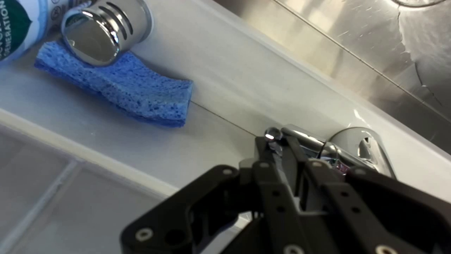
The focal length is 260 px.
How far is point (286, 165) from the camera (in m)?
0.15
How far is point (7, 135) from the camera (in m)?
0.17
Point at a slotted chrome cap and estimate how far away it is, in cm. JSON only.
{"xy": [94, 35], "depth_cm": 17.6}
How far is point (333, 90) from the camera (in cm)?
23.7
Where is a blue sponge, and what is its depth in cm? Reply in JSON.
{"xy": [123, 88], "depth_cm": 19.7}
